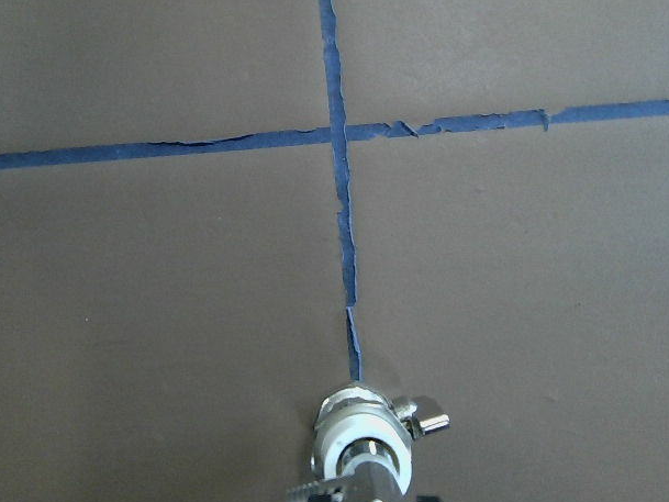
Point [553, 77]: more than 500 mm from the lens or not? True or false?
False
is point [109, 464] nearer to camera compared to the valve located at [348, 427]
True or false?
False
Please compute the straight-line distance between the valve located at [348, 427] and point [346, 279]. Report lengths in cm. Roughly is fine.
~9 cm
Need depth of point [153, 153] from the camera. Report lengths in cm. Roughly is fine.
~31 cm
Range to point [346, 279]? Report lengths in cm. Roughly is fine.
~30 cm
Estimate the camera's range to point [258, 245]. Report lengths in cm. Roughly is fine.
~30 cm
